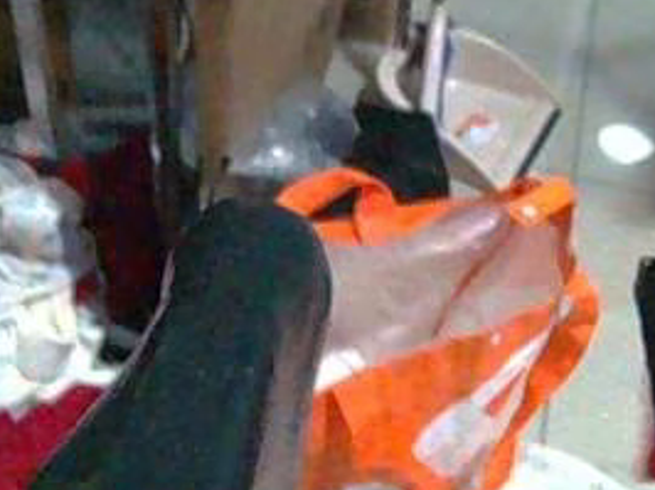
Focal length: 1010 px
(1) camera to the spot at <262, 65> distance pls
Measure in m. Leave out the unit.
Solution: 1.022
(2) Looking at this photo, is the spot at <437, 355> or the spot at <461, 112> farther from where the picture was taken?
Solution: spot at <461, 112>
(3) How much further away from here is the spot at <316, 481> than the spot at <264, 336>, in m? Leave out the unit.
Solution: 0.627
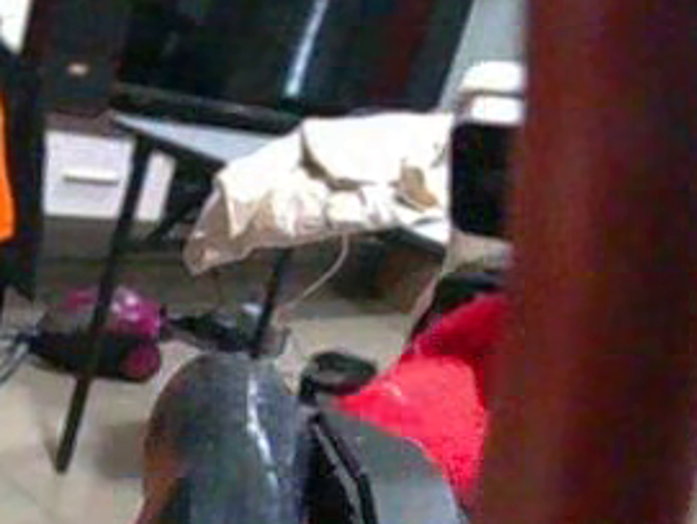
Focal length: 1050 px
(4) camera to the spot at <510, 139> distance pls
Measure in m. Leave out the unit.
Solution: 0.292
(5) Looking at this photo, is the spot at <317, 157> or the spot at <477, 286> farther from where the picture was taken?
Solution: spot at <317, 157>
(6) How much further away from here is the spot at <464, 150> than the spot at <474, 515>, in m? Leave out the unit.
Solution: 0.244
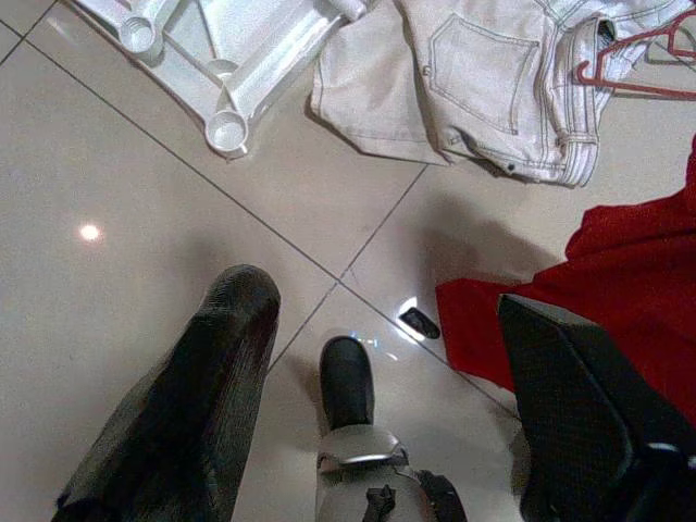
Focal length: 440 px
(7) camera to the spot at <458, 414> distance pls
Measure in m. Leave out the unit.
Solution: 0.625
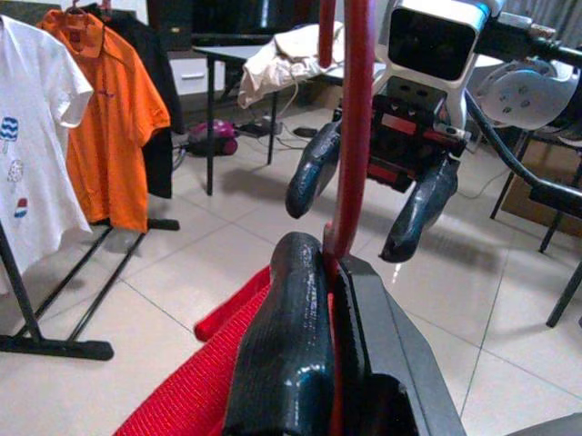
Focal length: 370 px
(8) camera to the spot at <384, 344> distance pls
Measure in m. Leave out the unit.
Solution: 0.064
